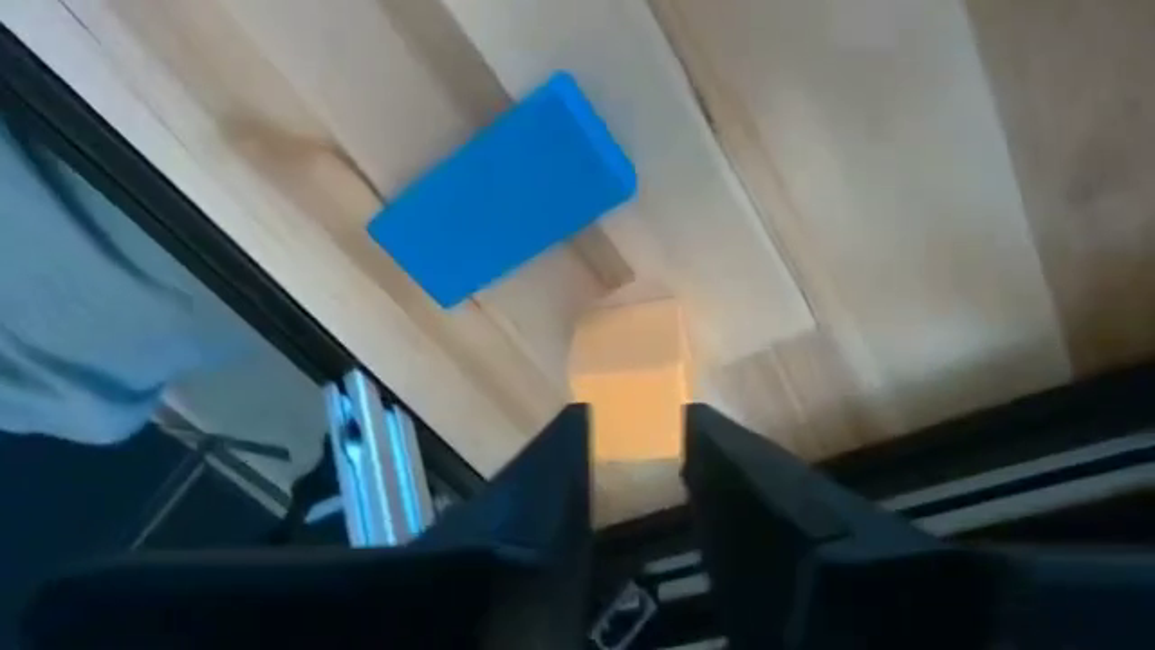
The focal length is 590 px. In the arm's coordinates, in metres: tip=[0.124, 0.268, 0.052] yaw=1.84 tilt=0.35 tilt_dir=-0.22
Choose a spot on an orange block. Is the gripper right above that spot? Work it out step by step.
Orange block: pixel (632, 380)
Where the gripper would land: (667, 262)
Offset right in the picture ≈ -0.005 m
Offset up in the picture ≈ -0.012 m
Picture right, in the arm's axes = (cos(yaw), sin(yaw)) = (cos(1.84), sin(1.84)) = (-0.266, 0.964)
Picture up, in the arm's axes = (-sin(yaw), cos(yaw)) = (-0.964, -0.266)
Move = offset right * picture right + offset up * picture up = -0.005 * (-0.266, 0.964) + (-0.012) * (-0.964, -0.266) = (0.013, -0.002) m
Target = tip + move = (0.124, 0.268) + (0.013, -0.002) = (0.137, 0.266) m
Length of the move = sqrt(0.013^2 + (-0.002)^2) = 0.013 m
Lined up (within 0.02 m)? 0.013 < 0.02, so yes
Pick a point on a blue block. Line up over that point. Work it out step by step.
Blue block: pixel (538, 174)
Where the gripper would land: (667, 262)
Offset right in the picture ≈ -0.031 m
Offset up in the picture ≈ 0.027 m
Picture right, in the arm's axes = (cos(yaw), sin(yaw)) = (cos(1.84), sin(1.84)) = (-0.266, 0.964)
Picture up, in the arm's axes = (-sin(yaw), cos(yaw)) = (-0.964, -0.266)
Move = offset right * picture right + offset up * picture up = -0.031 * (-0.266, 0.964) + 0.027 * (-0.964, -0.266) = (-0.018, -0.037) m
Target = tip + move = (0.124, 0.268) + (-0.018, -0.037) = (0.106, 0.231) m
Length of the move = sqrt((-0.018)^2 + (-0.037)^2) = 0.041 m
Lined up before moving (within 0.02 m)? 0.041 >= 0.02, so no
